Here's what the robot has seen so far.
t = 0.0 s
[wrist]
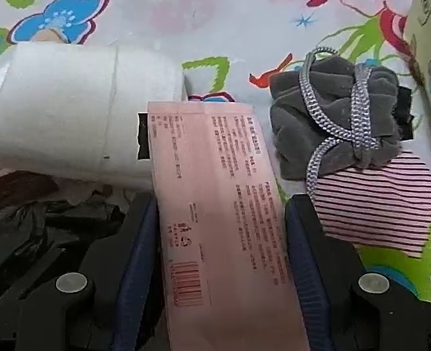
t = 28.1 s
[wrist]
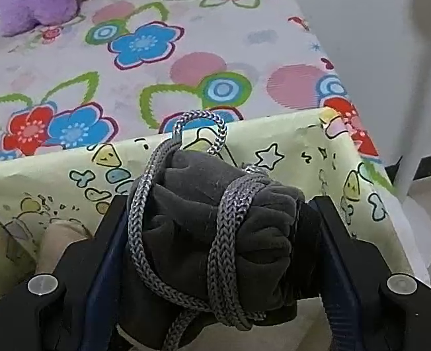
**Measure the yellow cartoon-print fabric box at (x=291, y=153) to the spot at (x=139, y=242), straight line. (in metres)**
Looks like 0.102 m.

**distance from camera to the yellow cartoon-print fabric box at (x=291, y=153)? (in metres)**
Approximately 0.185 m.

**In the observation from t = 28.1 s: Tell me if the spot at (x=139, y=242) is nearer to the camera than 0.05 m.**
no

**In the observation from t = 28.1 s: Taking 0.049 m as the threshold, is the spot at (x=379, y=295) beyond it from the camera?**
yes

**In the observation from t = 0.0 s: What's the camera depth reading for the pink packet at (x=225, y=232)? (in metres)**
Approximately 0.119 m.

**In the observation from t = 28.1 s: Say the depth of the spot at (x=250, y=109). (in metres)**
I'd estimate 0.328 m.

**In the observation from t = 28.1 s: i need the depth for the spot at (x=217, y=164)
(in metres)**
Roughly 0.113 m from the viewpoint.

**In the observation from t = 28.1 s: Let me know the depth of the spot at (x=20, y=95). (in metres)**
It's 0.388 m away.

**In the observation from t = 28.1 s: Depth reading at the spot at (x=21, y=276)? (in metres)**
I'd estimate 0.213 m.

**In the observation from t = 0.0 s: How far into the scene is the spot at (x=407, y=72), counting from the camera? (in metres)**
Depth: 0.199 m.

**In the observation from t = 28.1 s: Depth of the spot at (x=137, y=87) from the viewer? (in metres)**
The spot at (x=137, y=87) sits about 0.369 m away.

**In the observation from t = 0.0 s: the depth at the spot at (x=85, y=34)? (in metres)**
It's 0.263 m away.

